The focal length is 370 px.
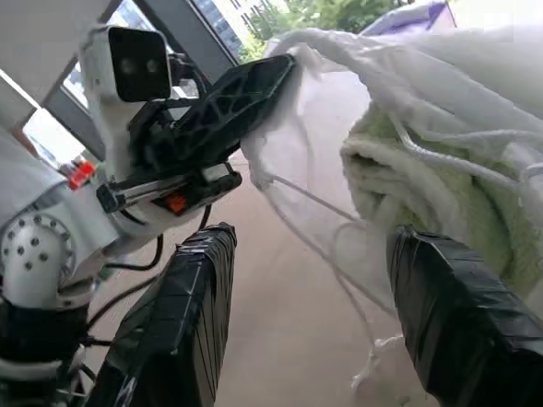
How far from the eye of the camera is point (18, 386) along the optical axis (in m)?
0.24

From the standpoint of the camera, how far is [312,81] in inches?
6.32

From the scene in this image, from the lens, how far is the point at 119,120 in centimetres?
19.3

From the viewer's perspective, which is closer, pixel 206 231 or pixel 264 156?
pixel 206 231

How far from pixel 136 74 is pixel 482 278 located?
188 mm

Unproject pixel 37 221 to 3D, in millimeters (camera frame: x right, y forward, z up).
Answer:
(-150, 231, -12)

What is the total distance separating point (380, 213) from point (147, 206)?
0.429ft

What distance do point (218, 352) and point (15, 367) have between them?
24.2cm

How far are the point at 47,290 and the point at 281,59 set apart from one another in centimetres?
20.6

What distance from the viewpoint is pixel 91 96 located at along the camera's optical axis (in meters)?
0.19

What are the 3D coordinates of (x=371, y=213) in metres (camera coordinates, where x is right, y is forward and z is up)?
(0.042, 0.154, -0.004)

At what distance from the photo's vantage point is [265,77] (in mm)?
150

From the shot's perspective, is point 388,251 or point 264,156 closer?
point 388,251

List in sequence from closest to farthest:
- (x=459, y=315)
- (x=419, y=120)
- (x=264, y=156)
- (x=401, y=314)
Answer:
(x=459, y=315) < (x=401, y=314) < (x=419, y=120) < (x=264, y=156)

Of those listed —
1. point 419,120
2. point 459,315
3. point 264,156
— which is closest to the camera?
point 459,315

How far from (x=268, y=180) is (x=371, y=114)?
55mm

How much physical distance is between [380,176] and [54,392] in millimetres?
268

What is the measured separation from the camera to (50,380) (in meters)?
0.25

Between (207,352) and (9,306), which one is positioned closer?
(207,352)

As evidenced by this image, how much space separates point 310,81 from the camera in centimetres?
16.0

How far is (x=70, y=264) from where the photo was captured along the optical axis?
0.772 feet

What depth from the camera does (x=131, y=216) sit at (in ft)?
0.72

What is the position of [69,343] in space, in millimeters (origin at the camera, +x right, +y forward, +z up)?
(-140, 250, -98)
